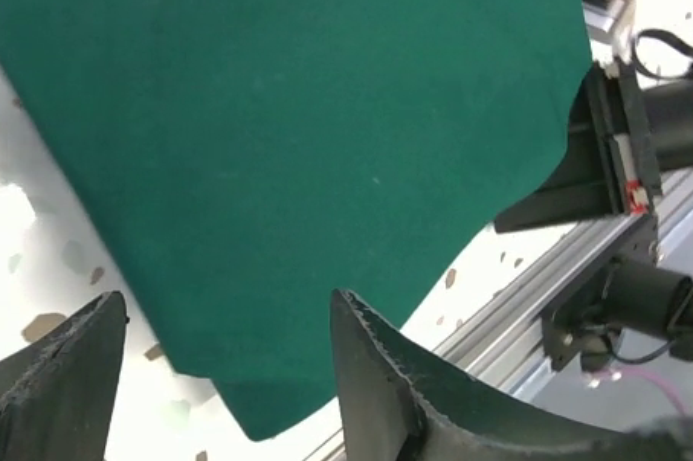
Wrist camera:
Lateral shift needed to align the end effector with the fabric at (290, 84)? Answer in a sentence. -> The left/right gap between the gripper fingers and the fabric at (290, 84) measures 20 mm right.
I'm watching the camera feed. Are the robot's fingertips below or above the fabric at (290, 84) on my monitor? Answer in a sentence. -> The robot's fingertips appear below the fabric at (290, 84) in the image.
